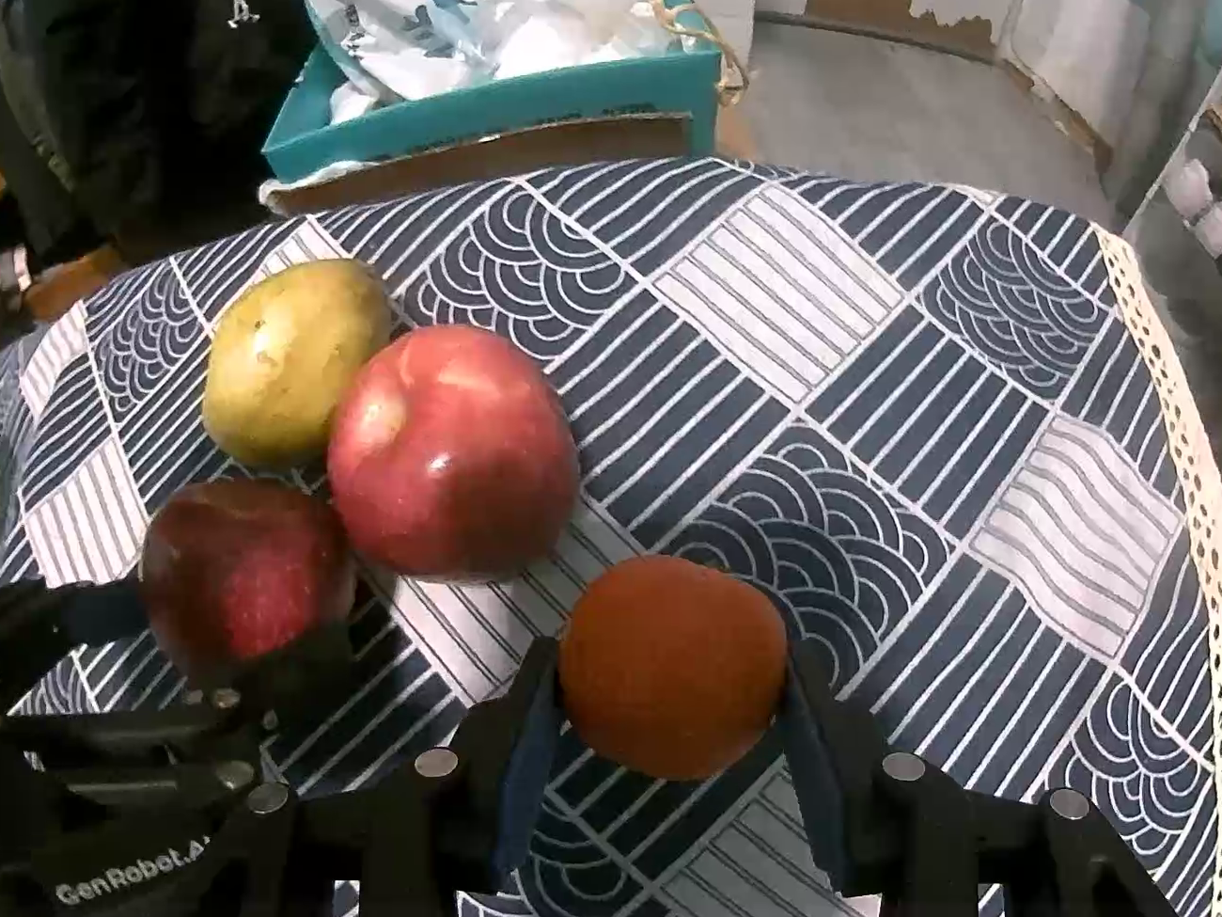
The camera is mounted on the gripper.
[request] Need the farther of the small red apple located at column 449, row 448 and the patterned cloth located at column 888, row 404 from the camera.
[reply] That would be the patterned cloth.
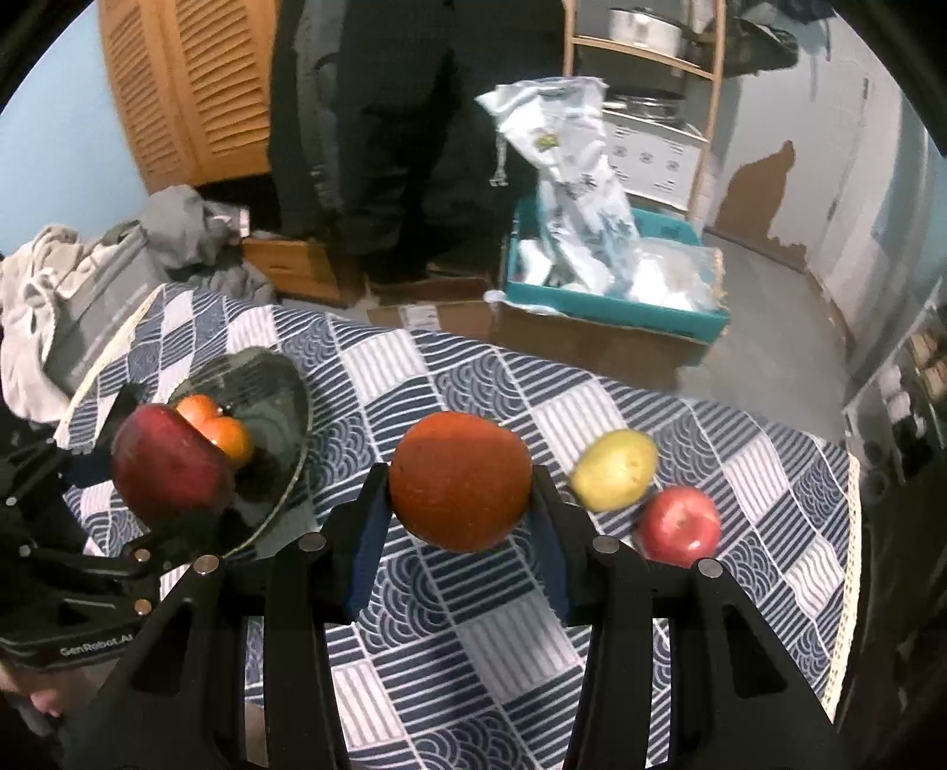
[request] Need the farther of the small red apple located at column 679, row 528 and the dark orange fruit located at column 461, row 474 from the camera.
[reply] That would be the small red apple.
